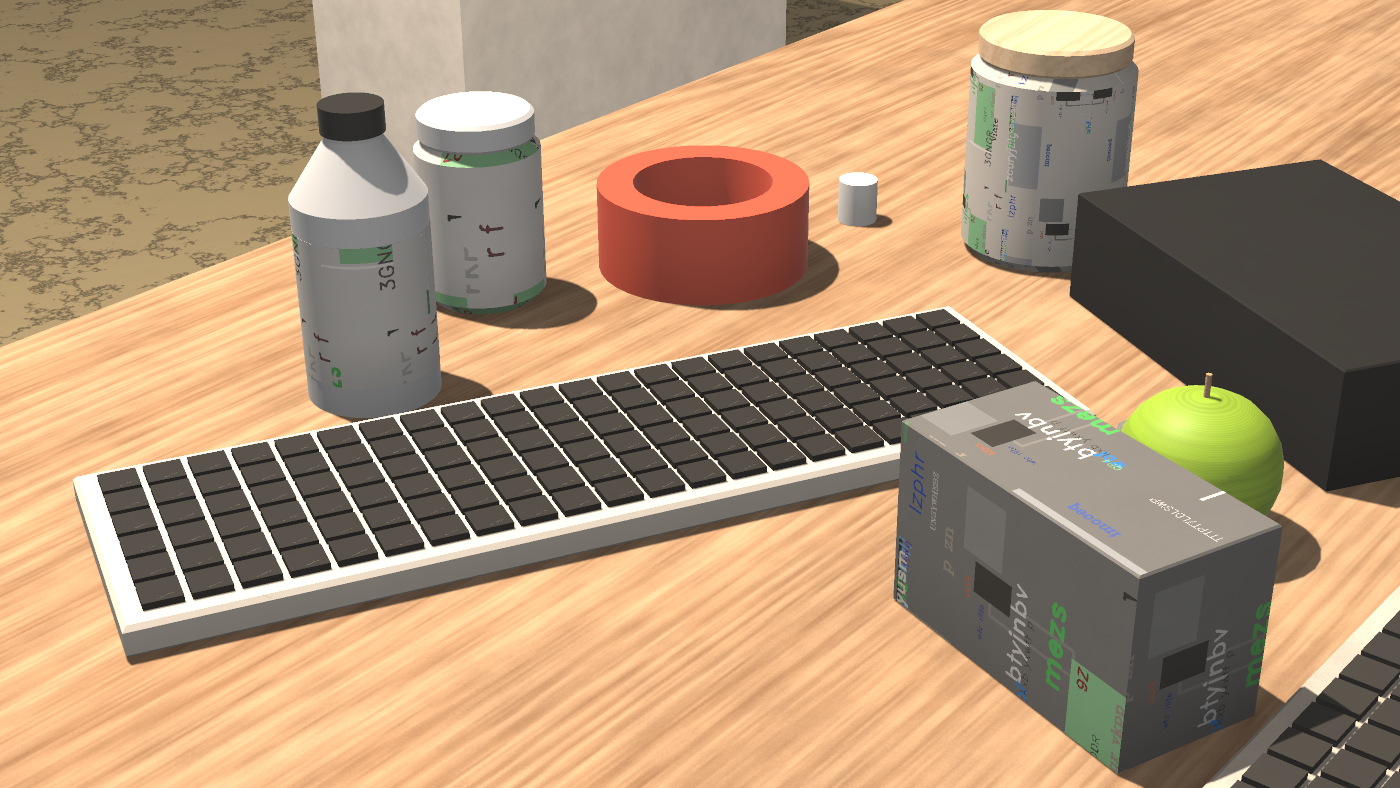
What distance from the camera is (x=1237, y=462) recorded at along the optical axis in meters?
0.774

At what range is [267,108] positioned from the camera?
4307mm

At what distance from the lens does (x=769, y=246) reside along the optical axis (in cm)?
102.7

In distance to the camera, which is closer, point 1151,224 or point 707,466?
point 707,466

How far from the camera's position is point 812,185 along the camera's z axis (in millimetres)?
1187

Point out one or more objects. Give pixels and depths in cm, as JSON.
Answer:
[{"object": "box", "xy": [1084, 571], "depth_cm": 66.2}]

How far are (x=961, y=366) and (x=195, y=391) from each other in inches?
14.44

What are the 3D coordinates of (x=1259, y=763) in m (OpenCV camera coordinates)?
(0.187, 0.123, 0.652)

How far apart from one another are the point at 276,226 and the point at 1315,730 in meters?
3.208

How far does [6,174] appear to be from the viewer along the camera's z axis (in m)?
3.941

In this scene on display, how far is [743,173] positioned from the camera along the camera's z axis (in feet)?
3.573

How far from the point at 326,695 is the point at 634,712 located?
0.374ft

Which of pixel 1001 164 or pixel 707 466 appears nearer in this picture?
pixel 707 466

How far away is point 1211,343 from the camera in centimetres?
91.5

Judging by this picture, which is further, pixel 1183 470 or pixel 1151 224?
pixel 1151 224

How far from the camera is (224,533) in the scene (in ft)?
2.587

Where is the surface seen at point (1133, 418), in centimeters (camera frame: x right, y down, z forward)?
(17.8, 1.0, 80.2)

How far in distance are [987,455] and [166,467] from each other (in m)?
0.356
